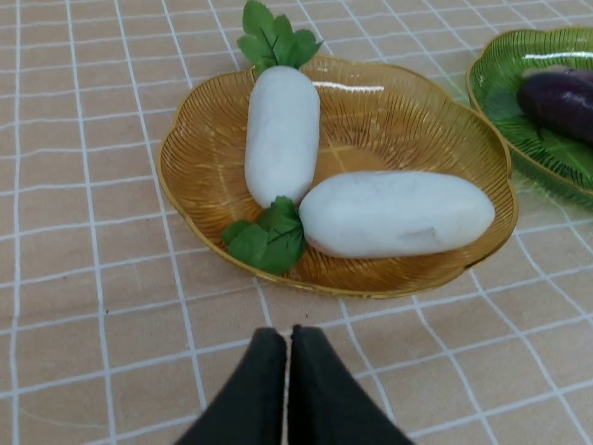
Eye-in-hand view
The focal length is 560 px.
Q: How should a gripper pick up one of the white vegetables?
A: Gently, around the middle of its body
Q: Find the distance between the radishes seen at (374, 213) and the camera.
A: around 34.4 centimetres
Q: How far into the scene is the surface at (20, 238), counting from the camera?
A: around 37.0 centimetres
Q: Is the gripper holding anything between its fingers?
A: No, the gripper isn't holding anything.
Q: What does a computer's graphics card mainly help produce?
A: Images on the screen
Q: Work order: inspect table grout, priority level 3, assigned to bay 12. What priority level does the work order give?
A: The work order gives priority level 3.
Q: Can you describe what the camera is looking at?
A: A shiny amber dish holding two white, radish-like vegetables with green leaves sits on a beige tiled surface with pale grid lines. A green dish with a dark purple item is partly visible at the right edge. Dark gripper fingers reach in from the bottom.
